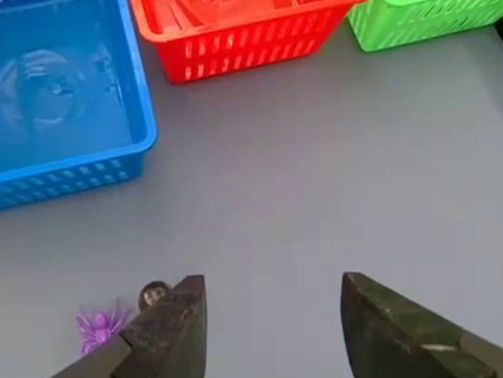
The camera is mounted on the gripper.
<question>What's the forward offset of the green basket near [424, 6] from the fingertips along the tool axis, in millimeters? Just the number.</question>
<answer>153</answer>
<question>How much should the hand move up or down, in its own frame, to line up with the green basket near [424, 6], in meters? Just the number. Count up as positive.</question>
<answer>0.079</answer>
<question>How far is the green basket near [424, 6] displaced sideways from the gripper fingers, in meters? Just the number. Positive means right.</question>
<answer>0.087</answer>
